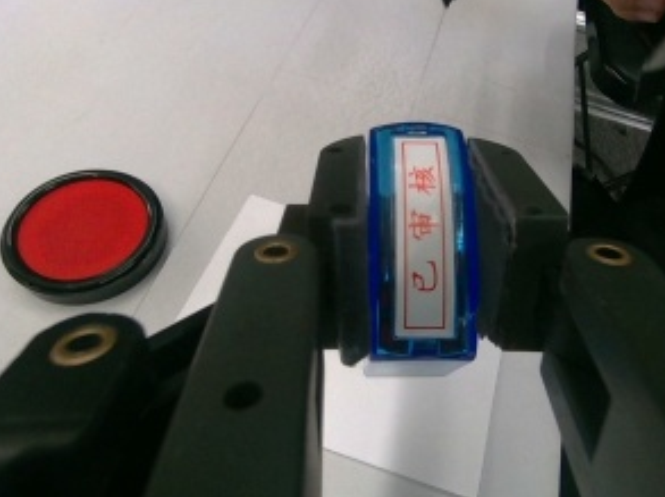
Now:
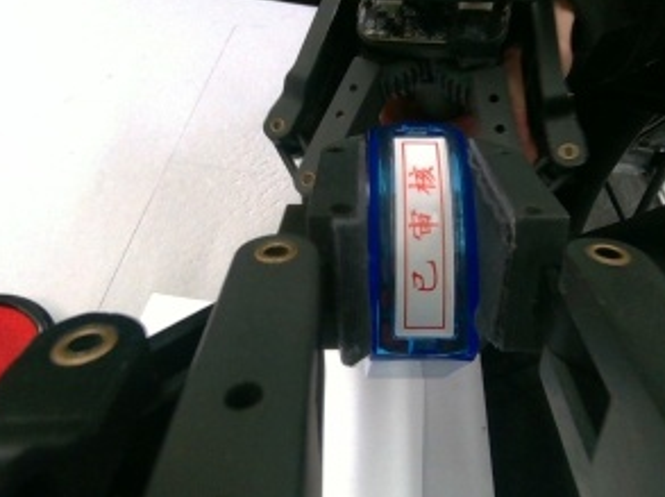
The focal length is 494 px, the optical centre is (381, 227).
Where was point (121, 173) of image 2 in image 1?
[232, 75]
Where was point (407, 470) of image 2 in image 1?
[475, 409]
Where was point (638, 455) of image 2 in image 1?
on the gripper
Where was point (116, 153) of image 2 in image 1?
[230, 54]
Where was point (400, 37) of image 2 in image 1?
moved
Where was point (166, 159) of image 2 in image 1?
[276, 67]
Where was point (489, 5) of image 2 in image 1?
moved
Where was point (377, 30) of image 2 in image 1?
moved
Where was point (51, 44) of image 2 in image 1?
out of view
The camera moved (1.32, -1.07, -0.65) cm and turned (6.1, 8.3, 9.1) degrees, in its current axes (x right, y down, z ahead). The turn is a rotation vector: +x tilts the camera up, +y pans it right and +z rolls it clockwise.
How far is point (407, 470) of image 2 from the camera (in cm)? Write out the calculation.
In image 1: (475, 409)
Lens distortion: small
With the camera's turn undone = (475, 409) rotated by (-6.1, -8.3, -9.1) degrees = (437, 454)
Parallax in x = 437 − 407 = 30 px
Pixels from centre = 437 − 381 = 56 px
Depth = (focal length × move right − pixels from centre × move ahead) ÷ parallax = (494 × 1.32 − 56 × (-0.65)) ÷ 30 = (652.08 − (-36.4)) ÷ 30 = 688.48 ÷ 30 = 22.9 cm
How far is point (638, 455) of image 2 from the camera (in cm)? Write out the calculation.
In image 1: it moves with the camera, so can't triangulate
Depth ≈ 5.6 cm
